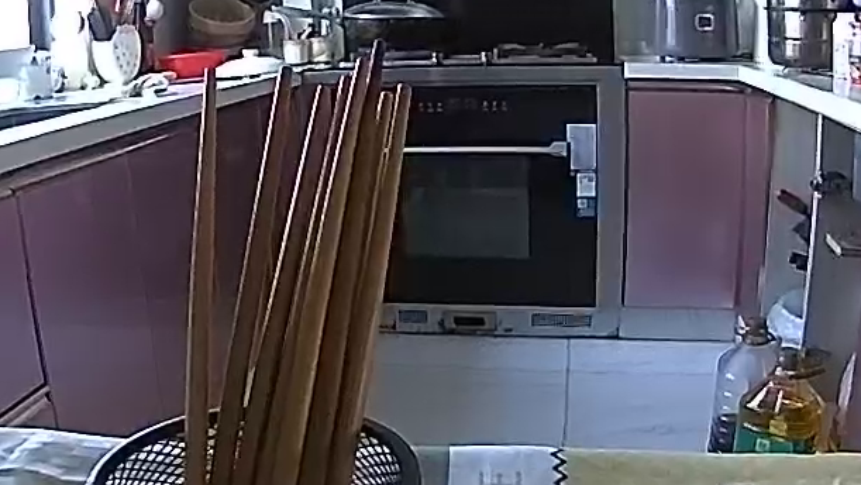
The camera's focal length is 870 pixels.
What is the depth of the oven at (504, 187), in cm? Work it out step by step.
Physical span: about 76.6 cm
Endpoints: (501, 334), (508, 64)
Apparent span = sqrt((508 - 501)^2 + (334 - 64)^2) = 270 px
Distance from the camera = focal length * physical span / apparent span = 870 * 76.6 / 270 = 246.8 cm
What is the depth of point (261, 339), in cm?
26.1
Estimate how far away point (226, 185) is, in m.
1.967
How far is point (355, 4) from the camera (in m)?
2.581
